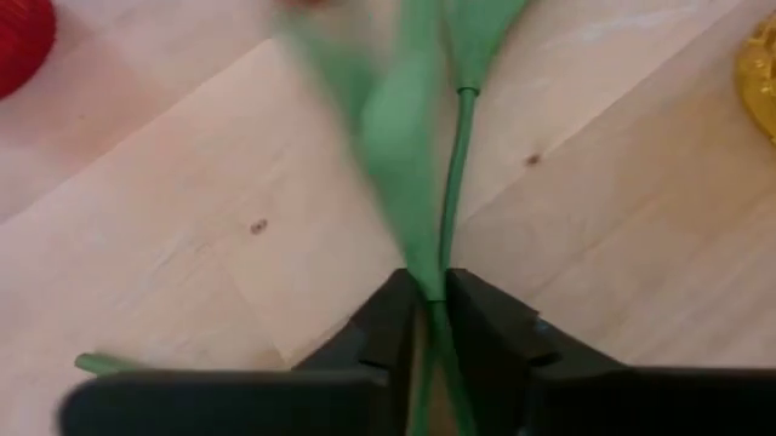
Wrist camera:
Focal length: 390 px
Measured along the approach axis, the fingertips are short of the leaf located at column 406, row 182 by 1.9 cm.
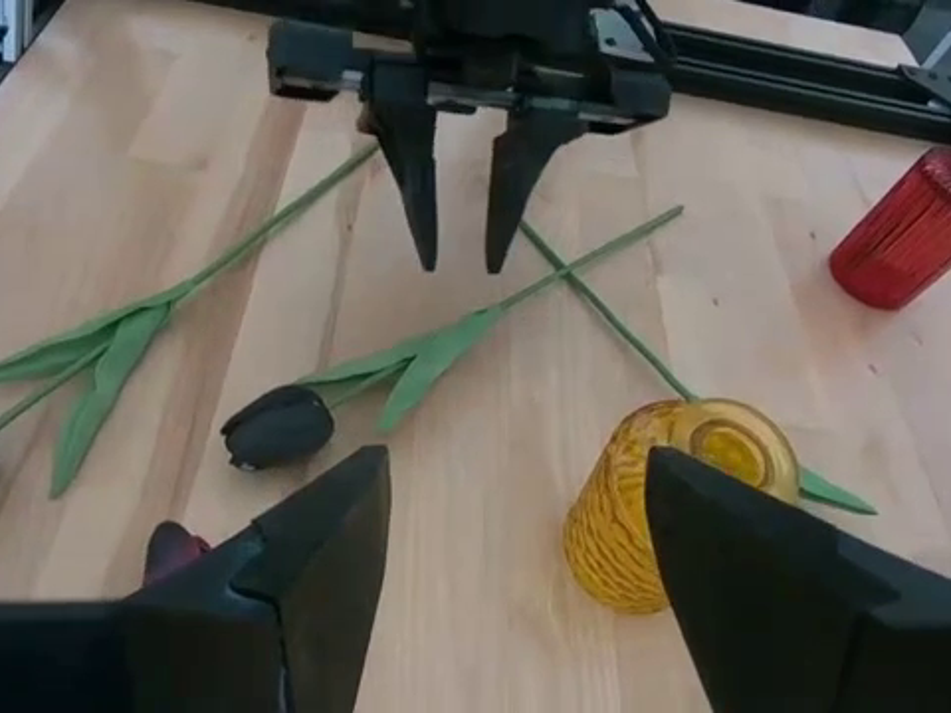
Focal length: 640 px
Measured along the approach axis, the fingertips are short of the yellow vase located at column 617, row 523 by 10.1 cm.
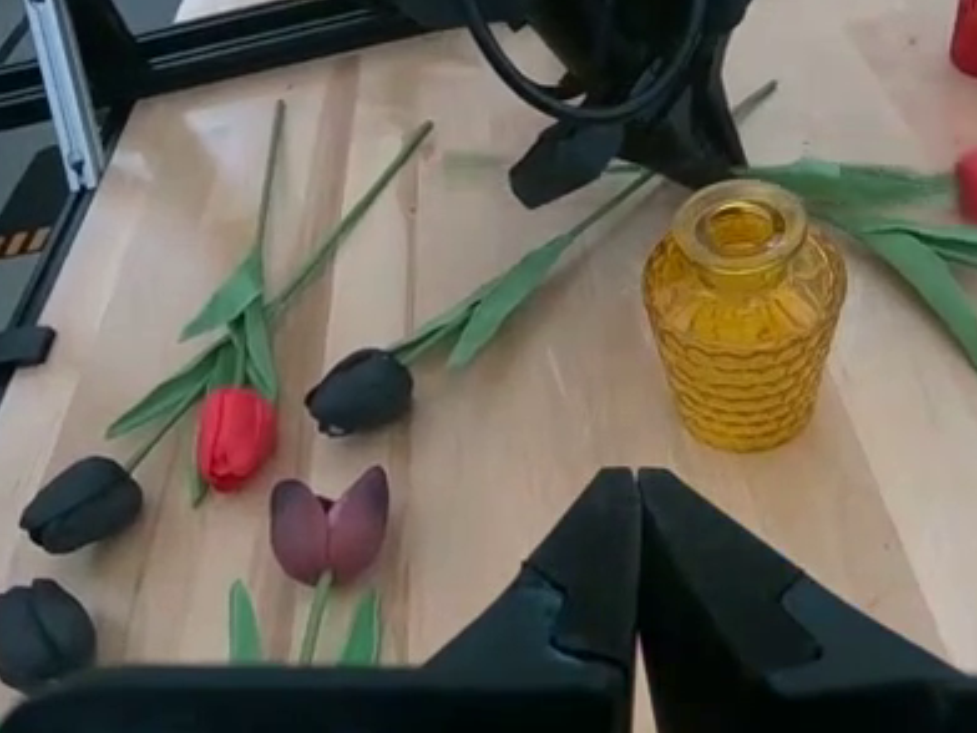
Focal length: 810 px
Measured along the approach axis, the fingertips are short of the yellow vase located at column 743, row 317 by 16.3 cm.
